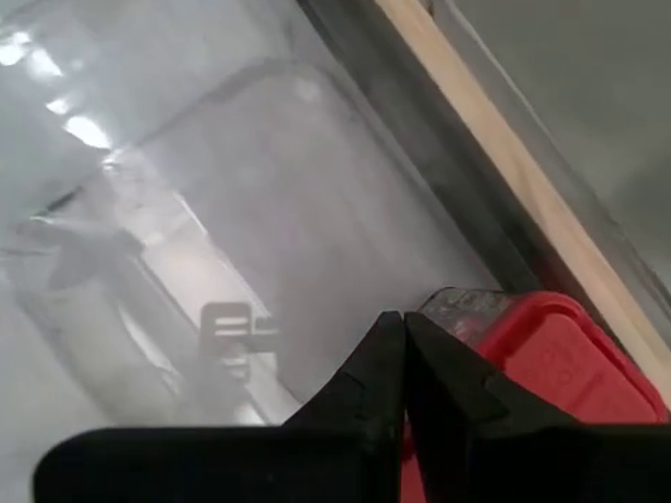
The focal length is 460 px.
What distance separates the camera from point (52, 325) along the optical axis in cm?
17.9

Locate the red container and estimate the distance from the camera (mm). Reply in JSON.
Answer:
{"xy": [567, 368], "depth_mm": 101}

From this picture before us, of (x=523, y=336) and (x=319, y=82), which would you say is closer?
(x=523, y=336)

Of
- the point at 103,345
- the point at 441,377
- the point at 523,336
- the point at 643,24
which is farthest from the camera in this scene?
the point at 643,24

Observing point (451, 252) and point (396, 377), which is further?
point (451, 252)

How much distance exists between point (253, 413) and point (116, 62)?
0.490ft

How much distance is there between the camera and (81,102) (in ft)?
0.607

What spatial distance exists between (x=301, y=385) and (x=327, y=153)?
0.307 feet

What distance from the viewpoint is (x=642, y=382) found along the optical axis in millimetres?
105

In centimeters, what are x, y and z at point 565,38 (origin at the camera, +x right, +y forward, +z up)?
(47.0, 90.8, 43.4)

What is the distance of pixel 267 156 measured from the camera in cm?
18.7

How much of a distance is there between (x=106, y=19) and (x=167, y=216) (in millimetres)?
84

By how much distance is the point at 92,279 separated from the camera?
0.593 ft

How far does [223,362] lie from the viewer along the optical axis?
181mm

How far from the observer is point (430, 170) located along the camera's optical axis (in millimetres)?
187

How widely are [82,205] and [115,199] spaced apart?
0.040 feet

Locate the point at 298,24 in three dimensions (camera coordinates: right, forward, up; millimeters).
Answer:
(-15, 192, 94)

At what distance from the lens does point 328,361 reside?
184 millimetres
